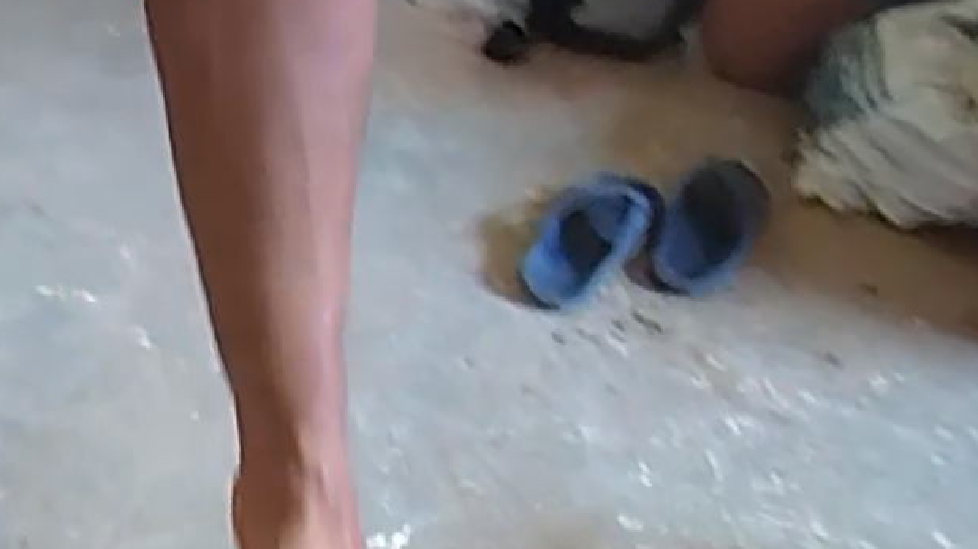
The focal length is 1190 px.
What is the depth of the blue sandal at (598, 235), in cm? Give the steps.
Opposite edges: (524, 295), (651, 185)
Actual span ≈ 18.4 cm
Span in the image = sqrt((651 - 524)^2 + (295 - 185)^2) = 168 px
Depth = focal length * actual span / span in the image = 1190 * 18.4 / 168 = 130.3 cm
